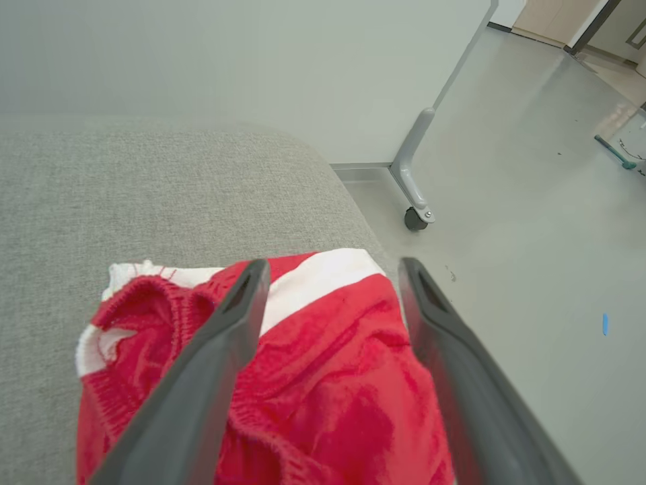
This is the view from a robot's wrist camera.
- Looking at this photo, what's the depth of the spot at pixel (627, 248)?
[1] 1.14 metres [2] 0.71 metres
- [1] 1.14 metres
- Which is nearer to the camera, would you say: the spot at pixel (25, 92) or the spot at pixel (341, 75)?
[1] the spot at pixel (25, 92) [2] the spot at pixel (341, 75)
- [1] the spot at pixel (25, 92)
- Which one is closer up, the spot at pixel (546, 135) or the spot at pixel (422, 294)?
[1] the spot at pixel (546, 135) [2] the spot at pixel (422, 294)
- [2] the spot at pixel (422, 294)
- Estimate the camera's range to the spot at pixel (73, 151).
[1] 0.24 metres [2] 0.77 metres [3] 0.43 metres
- [1] 0.24 metres
- If I'm looking through this camera, how far away is the spot at pixel (145, 87)?
[1] 0.33 metres [2] 0.79 metres [3] 0.21 metres [4] 0.51 metres
- [4] 0.51 metres
- Could you tell me how far apart the spot at pixel (73, 151) and the spot at pixel (627, 248) really are?
[1] 1.55 metres [2] 2.93 metres [3] 0.82 metres
- [1] 1.55 metres
- what is distance between the spot at pixel (145, 87) and the spot at pixel (546, 135)
[1] 0.46 metres [2] 1.70 metres [3] 0.88 metres
- [2] 1.70 metres
